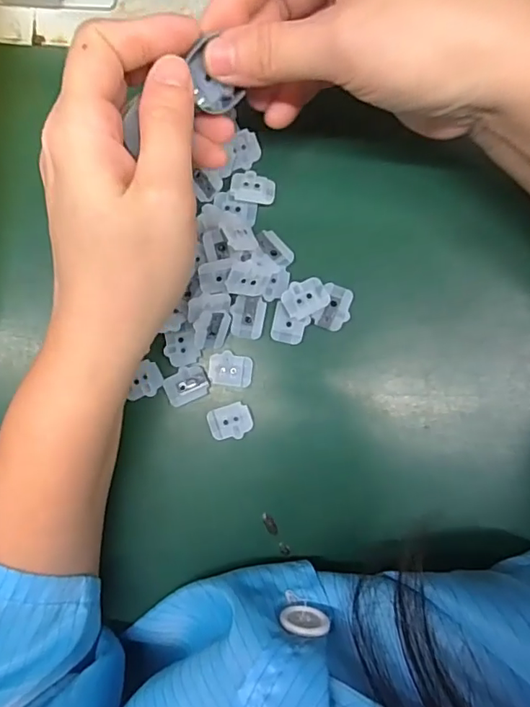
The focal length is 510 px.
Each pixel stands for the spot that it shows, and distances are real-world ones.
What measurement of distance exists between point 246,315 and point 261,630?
0.140 metres

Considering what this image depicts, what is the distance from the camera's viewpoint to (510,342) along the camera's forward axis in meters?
0.257

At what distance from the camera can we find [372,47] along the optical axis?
172 millimetres

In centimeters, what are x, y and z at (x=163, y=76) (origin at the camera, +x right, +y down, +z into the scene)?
(-3.7, -9.9, 18.4)

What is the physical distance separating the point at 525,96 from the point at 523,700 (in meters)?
0.203

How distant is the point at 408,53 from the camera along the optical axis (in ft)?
0.561

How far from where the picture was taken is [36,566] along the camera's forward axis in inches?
7.71

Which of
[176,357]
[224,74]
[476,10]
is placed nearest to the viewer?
[476,10]

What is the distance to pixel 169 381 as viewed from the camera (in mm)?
254

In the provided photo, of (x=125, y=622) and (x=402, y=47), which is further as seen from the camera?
(x=125, y=622)

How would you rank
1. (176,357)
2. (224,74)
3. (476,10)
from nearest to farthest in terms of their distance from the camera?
(476,10)
(224,74)
(176,357)

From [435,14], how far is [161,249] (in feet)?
0.367

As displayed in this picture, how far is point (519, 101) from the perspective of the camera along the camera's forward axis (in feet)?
0.586

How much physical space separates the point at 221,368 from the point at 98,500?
0.084 metres

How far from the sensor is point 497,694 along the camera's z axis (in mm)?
182

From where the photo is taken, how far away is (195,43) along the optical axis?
19.1cm

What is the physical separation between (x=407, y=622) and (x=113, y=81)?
9.08 inches

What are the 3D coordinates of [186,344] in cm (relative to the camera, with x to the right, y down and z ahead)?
(-4.0, -0.4, 25.4)

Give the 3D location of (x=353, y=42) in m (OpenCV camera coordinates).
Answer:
(0.028, -0.101, 0.172)

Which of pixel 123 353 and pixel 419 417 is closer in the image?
pixel 123 353

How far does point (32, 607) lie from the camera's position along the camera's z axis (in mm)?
198

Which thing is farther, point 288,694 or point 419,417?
point 419,417

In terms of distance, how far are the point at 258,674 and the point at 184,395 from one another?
126 millimetres
